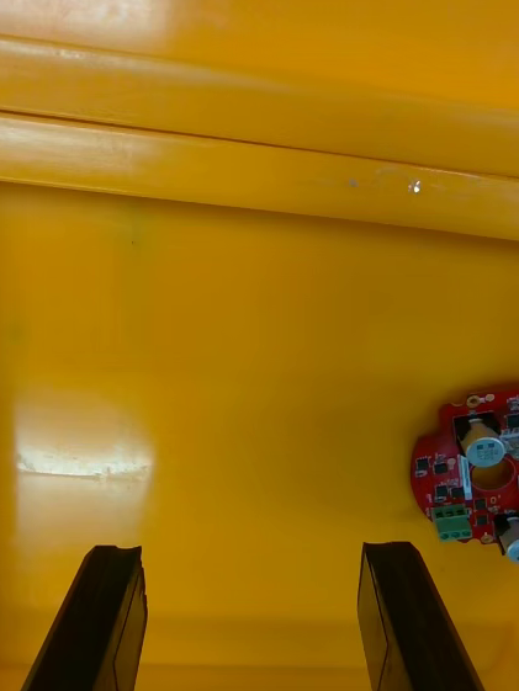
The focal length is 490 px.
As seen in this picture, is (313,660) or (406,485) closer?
(406,485)

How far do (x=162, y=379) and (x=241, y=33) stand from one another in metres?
0.134

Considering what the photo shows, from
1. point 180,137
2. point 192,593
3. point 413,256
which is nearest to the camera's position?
point 180,137

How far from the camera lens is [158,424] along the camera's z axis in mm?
217

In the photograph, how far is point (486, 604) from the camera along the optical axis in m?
0.279

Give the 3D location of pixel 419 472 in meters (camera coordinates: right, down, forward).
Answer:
(0.076, 0.061, 0.232)

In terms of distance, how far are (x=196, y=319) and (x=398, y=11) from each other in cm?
13.0

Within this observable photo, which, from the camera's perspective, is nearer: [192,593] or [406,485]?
[406,485]

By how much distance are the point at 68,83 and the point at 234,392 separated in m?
0.137

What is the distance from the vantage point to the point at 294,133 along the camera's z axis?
0.369ft

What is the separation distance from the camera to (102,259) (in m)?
0.185

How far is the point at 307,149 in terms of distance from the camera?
114 mm

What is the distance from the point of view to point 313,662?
29.0 cm

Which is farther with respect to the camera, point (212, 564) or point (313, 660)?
point (313, 660)

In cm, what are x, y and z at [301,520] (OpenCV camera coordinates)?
(2.1, 8.8, 24.5)

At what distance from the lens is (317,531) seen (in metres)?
0.248

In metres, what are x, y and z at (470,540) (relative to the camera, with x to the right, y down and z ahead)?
(0.107, 0.099, 0.247)

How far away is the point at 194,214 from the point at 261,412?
9.0 cm

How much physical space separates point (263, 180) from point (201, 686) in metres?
0.293

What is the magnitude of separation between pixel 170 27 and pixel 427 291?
0.135 metres

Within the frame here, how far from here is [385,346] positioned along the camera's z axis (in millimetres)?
207

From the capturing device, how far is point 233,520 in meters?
0.242

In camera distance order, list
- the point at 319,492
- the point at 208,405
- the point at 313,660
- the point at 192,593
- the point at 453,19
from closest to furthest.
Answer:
1. the point at 453,19
2. the point at 208,405
3. the point at 319,492
4. the point at 192,593
5. the point at 313,660
